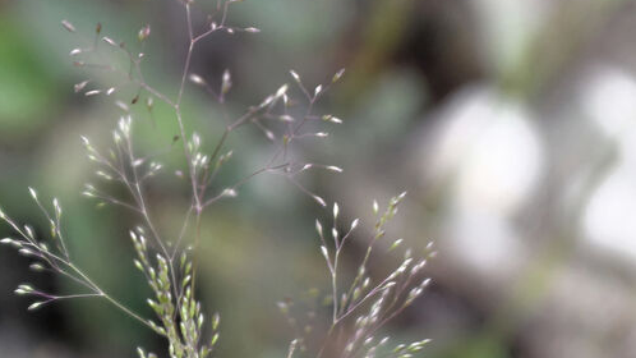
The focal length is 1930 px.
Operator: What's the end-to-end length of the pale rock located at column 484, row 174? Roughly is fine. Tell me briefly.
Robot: Estimated 32 millimeters.
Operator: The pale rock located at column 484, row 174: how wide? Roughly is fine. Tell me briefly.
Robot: Close to 20 millimeters.
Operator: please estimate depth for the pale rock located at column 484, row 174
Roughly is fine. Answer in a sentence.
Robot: The pale rock located at column 484, row 174 sits about 330 millimeters away.
